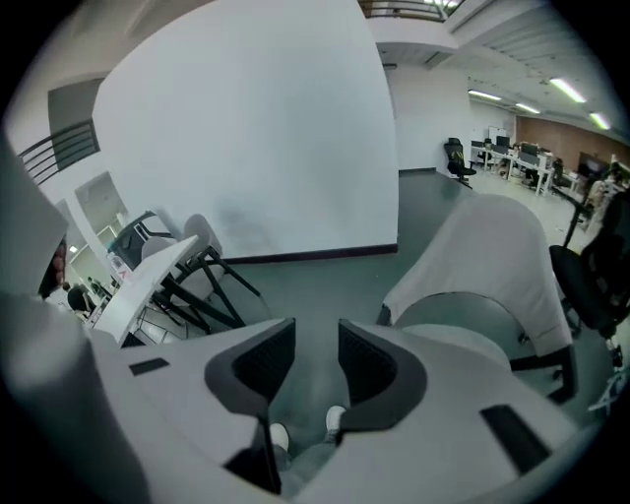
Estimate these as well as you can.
Question: The point at (x=246, y=203) farther than the point at (x=364, y=310) by? Tell me briefly.
Answer: Roughly 25.5 centimeters.

Question: What depth does the camera see the point at (x=244, y=140) at? Tell me briefly.
Answer: Roughly 83.7 centimeters.

Question: From this vantage point, how far off is the point at (x=235, y=157)? Answer in a sentence.
Answer: The depth is 92.7 centimeters.

Question: Is the point at (x=441, y=158) farther from the camera than the point at (x=373, y=217)? Answer yes or no.
Answer: Yes

Question: How far is the point at (x=373, y=217) to the point at (x=246, y=196)? Answer in a sentence.
Answer: It's about 101.8 centimeters.

Question: How far is the point at (x=246, y=196) from me, looking through this camera? Tell me briefly.
Answer: Close to 112.2 centimeters.

